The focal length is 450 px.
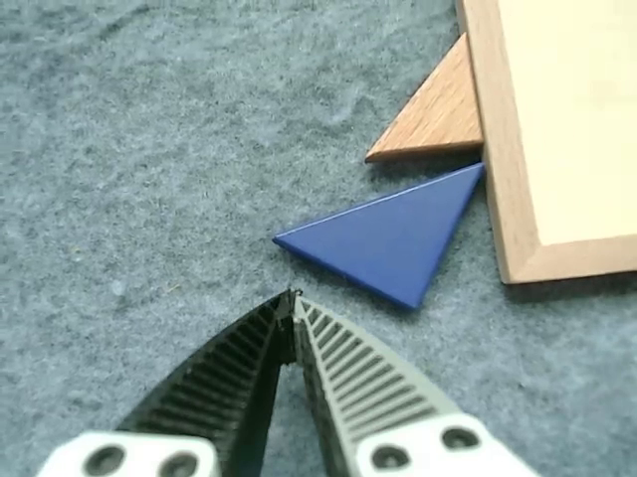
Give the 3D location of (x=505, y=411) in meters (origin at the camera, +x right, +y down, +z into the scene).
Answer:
(0.052, 0.049, 0.126)

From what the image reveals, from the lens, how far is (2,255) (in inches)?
6.01

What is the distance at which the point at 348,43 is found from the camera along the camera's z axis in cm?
14.6

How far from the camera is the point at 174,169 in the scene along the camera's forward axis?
0.487 ft

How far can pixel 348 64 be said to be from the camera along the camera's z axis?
145 mm

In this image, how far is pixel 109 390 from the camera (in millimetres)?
142

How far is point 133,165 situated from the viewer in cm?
15.0

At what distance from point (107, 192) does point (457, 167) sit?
114 mm

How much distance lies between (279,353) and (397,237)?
4.7 centimetres

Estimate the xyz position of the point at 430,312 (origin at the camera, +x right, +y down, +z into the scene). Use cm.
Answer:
(3.3, 2.2, 13.3)

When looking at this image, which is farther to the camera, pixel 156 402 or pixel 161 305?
pixel 161 305

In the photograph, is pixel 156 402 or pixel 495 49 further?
pixel 495 49

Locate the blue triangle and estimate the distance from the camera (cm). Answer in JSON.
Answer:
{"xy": [387, 239], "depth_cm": 13.0}

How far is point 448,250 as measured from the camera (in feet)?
0.45

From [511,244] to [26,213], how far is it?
0.16 meters

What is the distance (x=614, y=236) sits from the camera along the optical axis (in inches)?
4.94

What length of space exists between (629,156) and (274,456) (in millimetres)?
134
